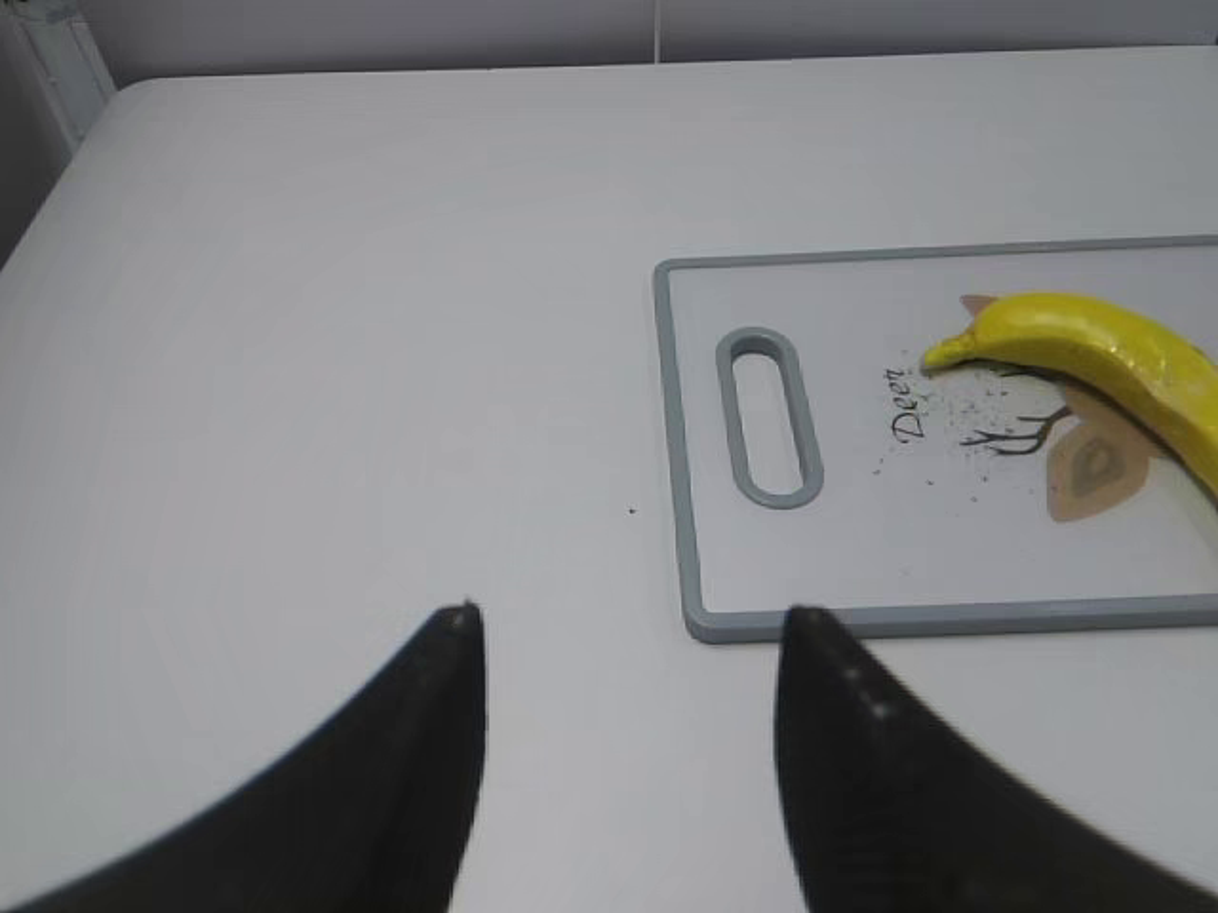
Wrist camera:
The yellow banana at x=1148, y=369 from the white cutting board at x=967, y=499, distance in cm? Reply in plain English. A string stretched from the yellow banana at x=1148, y=369 to the white cutting board at x=967, y=499 would measure 10.0cm.
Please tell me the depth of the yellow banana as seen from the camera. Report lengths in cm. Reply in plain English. The picture puts the yellow banana at a depth of 41.5cm.
